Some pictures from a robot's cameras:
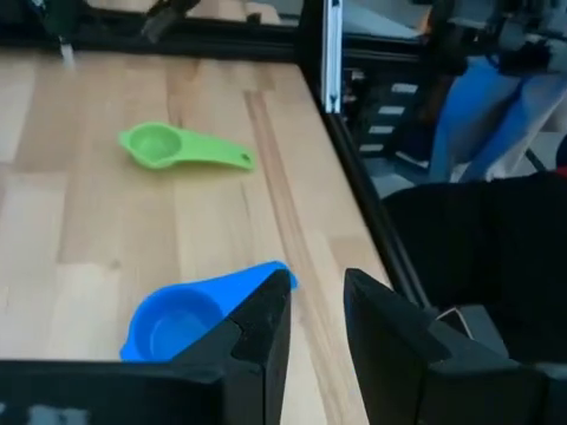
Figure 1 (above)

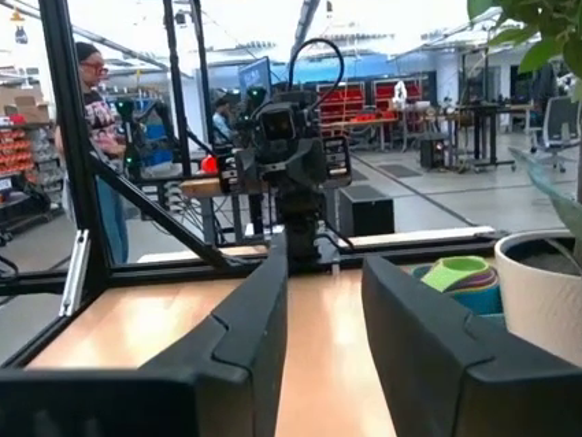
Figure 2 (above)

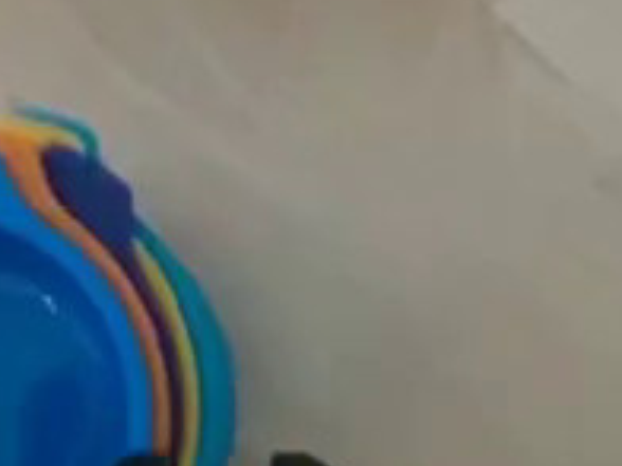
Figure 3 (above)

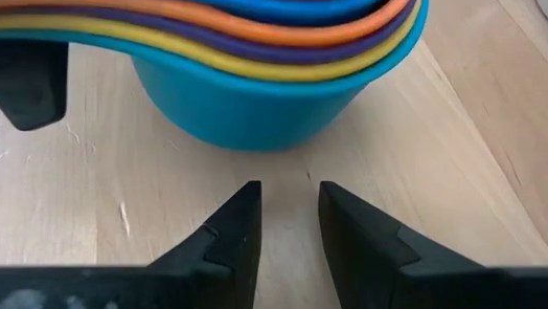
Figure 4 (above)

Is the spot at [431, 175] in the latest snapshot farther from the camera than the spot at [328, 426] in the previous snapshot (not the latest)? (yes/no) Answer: no
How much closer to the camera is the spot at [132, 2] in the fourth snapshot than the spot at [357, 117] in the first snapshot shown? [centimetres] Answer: 59.8 cm
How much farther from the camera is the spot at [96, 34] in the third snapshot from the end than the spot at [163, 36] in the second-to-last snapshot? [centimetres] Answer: 397.8 cm
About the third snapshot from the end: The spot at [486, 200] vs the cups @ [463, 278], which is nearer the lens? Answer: the cups @ [463, 278]
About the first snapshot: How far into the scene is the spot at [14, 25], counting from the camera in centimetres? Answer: 43.8 cm
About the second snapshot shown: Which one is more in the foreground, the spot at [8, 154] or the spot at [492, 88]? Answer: the spot at [8, 154]
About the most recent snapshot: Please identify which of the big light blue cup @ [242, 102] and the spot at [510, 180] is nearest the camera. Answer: the big light blue cup @ [242, 102]
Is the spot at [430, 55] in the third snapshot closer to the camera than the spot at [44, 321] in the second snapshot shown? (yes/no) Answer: yes
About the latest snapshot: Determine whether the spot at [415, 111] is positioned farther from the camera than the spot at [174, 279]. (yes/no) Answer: yes
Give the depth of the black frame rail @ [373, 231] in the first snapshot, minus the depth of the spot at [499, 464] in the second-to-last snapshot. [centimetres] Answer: 19.1 cm
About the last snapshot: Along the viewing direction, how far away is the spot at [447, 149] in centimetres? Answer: 12.8 cm
